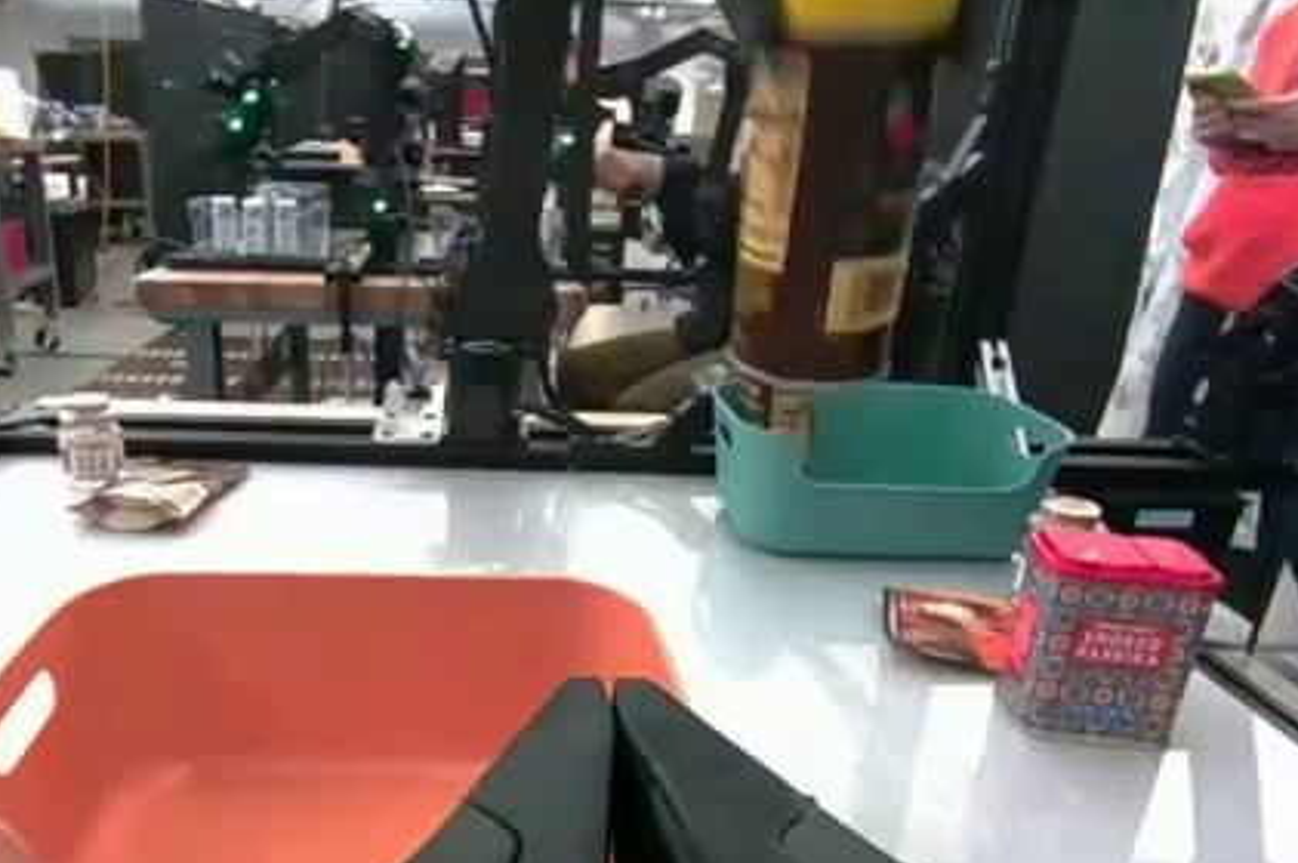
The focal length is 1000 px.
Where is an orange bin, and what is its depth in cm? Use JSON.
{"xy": [288, 710], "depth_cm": 37.8}
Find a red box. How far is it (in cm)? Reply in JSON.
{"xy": [1117, 593], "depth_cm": 40.3}
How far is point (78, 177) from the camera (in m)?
4.84
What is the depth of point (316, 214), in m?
1.89
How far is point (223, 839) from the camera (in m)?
0.35
